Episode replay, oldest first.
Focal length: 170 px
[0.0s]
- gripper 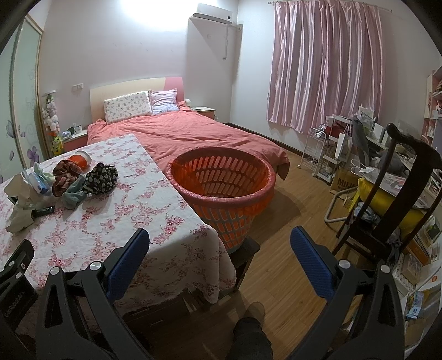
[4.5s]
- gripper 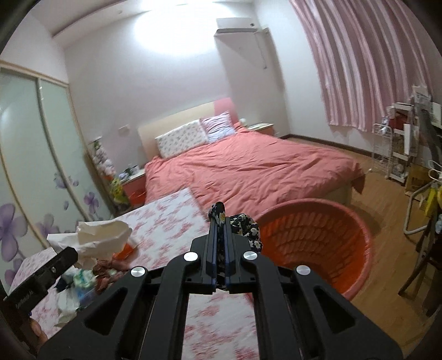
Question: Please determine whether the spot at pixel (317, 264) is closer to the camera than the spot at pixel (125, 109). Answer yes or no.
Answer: Yes

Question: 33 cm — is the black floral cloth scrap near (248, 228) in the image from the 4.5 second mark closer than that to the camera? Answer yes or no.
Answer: Yes

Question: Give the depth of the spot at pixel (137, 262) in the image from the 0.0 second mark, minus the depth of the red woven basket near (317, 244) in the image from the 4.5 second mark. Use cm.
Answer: -29.6 cm

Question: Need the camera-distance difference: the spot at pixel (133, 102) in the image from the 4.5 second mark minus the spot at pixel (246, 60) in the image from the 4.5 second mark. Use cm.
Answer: -33.1 cm

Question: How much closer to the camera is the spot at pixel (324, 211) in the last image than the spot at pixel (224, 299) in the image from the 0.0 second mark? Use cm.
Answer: 38.2 cm

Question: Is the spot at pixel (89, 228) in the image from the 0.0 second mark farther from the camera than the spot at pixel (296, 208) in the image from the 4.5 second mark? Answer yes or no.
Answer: No

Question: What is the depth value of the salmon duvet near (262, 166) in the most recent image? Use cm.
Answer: 121.2 cm

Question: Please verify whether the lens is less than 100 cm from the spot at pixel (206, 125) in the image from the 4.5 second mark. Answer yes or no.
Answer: No

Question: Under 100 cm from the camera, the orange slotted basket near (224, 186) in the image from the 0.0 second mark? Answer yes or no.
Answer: Yes

